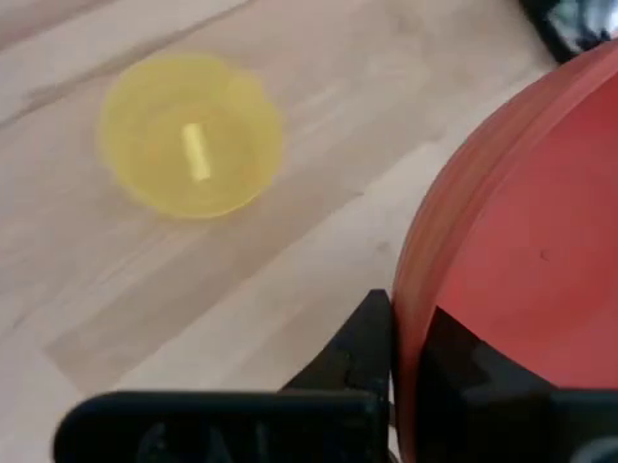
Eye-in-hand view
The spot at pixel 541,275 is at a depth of 132 mm.
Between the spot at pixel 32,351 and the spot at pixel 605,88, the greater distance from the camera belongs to the spot at pixel 32,351.
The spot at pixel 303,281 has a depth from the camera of 343 mm.
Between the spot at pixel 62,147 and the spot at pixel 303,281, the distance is 200 mm.
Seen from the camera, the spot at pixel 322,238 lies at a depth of 352 mm.
